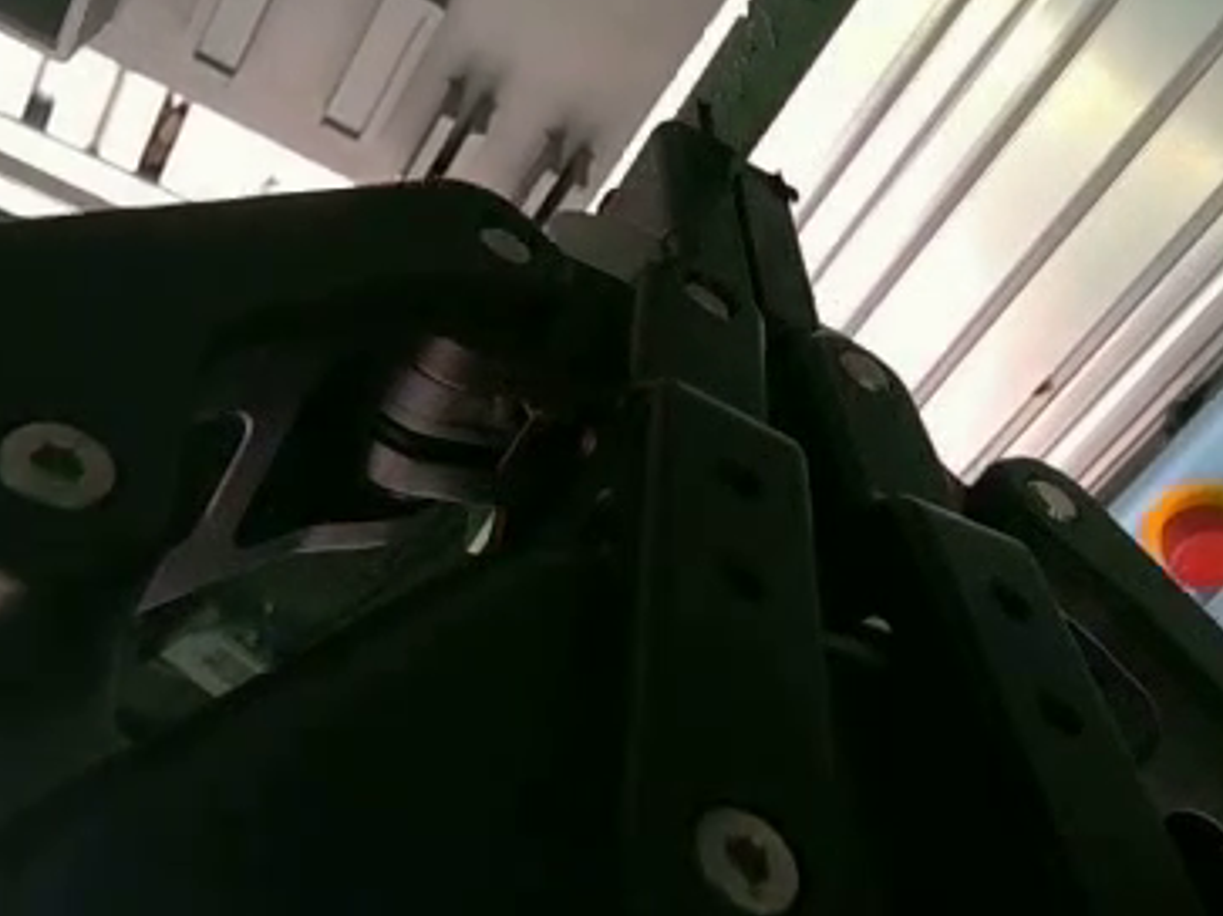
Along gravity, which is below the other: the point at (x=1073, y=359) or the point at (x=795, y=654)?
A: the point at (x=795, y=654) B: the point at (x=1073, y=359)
B: the point at (x=1073, y=359)
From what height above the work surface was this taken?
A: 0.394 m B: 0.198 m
A: 0.394 m
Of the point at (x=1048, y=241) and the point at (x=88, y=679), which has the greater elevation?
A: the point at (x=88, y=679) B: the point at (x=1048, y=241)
A: the point at (x=88, y=679)
